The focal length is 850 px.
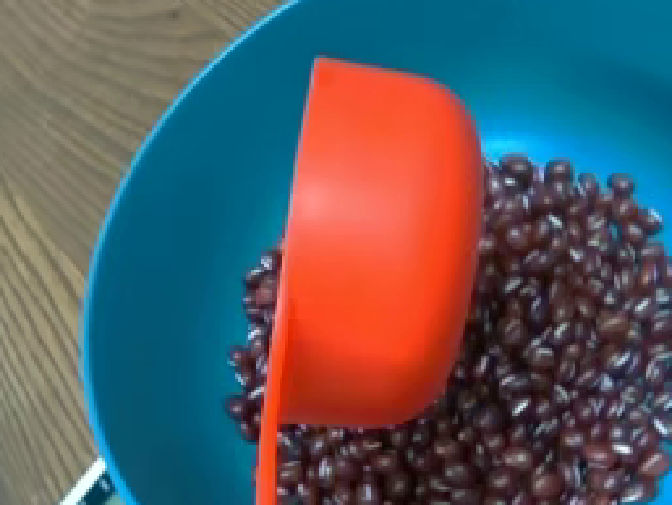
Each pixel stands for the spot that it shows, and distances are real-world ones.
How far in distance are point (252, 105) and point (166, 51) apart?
0.619ft

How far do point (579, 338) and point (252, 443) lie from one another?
0.09 metres

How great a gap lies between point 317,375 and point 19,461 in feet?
0.74

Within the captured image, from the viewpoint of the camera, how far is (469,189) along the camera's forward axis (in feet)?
0.48

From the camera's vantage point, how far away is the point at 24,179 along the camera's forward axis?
15.93 inches

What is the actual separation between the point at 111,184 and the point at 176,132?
6.32 inches

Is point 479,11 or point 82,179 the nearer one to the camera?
point 479,11

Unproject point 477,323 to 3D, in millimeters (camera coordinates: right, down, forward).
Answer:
(36, 18, 219)

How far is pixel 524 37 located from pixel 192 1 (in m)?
0.24

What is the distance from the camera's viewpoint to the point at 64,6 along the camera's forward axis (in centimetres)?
46.3

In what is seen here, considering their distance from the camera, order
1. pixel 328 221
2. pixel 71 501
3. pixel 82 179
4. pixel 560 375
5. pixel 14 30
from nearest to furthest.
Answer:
pixel 328 221
pixel 560 375
pixel 71 501
pixel 82 179
pixel 14 30

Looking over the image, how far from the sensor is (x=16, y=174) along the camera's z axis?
1.344 ft

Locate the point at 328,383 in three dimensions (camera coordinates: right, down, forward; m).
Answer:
(-0.001, 0.022, 0.144)

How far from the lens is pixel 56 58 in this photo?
0.44 metres

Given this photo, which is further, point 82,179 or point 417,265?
point 82,179

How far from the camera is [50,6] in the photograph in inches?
18.45

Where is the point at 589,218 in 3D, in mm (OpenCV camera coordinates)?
(67, -9, 232)

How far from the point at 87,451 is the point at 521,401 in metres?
0.18

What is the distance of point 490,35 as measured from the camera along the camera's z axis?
235 mm

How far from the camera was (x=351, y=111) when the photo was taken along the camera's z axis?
145 millimetres

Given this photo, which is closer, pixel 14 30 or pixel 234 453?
pixel 234 453

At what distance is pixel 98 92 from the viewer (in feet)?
1.36

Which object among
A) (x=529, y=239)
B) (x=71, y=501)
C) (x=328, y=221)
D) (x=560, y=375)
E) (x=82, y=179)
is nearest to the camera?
(x=328, y=221)
